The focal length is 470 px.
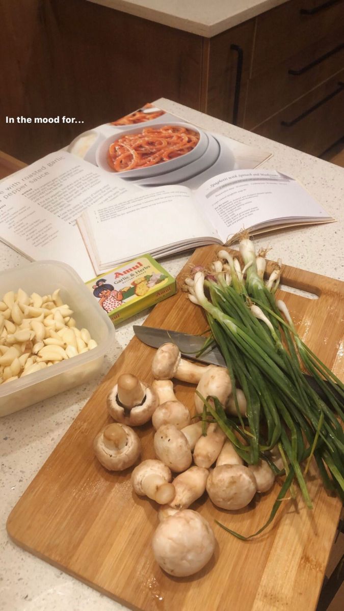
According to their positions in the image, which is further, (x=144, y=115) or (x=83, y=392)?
(x=144, y=115)

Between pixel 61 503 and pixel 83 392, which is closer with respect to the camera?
pixel 61 503

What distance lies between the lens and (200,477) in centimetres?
62

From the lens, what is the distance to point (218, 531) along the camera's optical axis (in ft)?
2.01

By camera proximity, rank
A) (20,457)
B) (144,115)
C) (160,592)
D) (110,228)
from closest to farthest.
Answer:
(160,592), (20,457), (110,228), (144,115)

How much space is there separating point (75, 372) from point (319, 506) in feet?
1.33

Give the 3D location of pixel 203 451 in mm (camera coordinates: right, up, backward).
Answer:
(44, -204, -653)

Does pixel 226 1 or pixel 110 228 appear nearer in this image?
pixel 110 228

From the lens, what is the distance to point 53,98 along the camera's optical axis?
2.22 m

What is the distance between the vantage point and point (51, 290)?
86 cm

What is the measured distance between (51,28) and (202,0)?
712mm

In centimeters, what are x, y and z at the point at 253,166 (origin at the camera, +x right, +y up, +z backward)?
(22, 37, -124)

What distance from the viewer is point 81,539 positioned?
61 cm

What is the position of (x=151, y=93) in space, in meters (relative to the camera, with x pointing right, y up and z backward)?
(-0.08, 0.83, -1.84)

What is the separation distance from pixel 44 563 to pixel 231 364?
1.22ft

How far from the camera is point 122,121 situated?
138 centimetres

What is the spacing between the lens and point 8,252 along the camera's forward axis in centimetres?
103

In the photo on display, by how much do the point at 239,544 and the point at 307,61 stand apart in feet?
6.81

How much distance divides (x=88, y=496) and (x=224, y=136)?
104cm

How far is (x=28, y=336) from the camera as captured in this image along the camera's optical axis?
2.43ft

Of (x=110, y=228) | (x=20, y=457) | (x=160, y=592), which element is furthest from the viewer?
(x=110, y=228)

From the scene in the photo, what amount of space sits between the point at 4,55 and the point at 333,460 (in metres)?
2.19

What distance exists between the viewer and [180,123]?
53.0 inches
